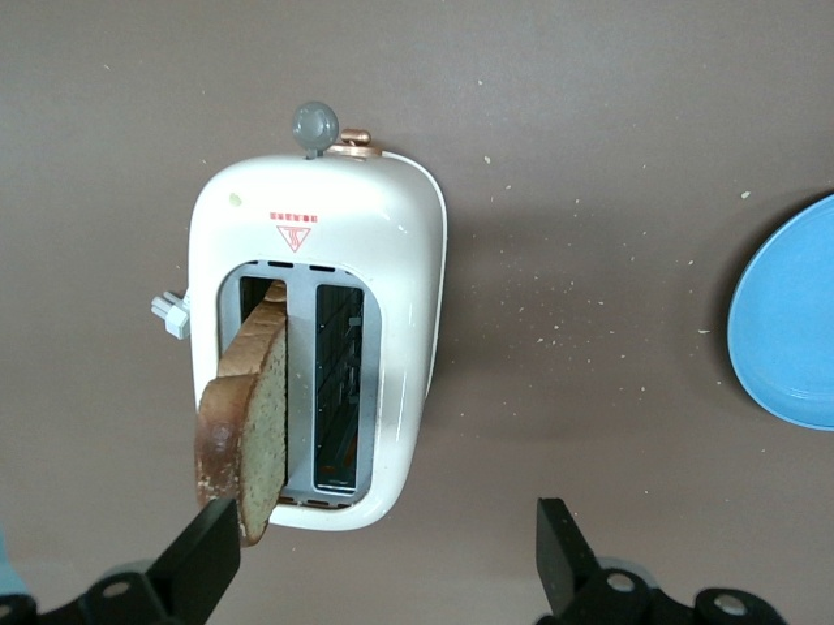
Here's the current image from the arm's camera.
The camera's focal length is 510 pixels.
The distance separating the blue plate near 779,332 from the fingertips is 385mm.
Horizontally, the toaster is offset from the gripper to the left.
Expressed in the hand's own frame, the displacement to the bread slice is 66mm to the left, 15mm up and 52mm forward.
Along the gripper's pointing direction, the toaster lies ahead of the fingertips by 90mm.
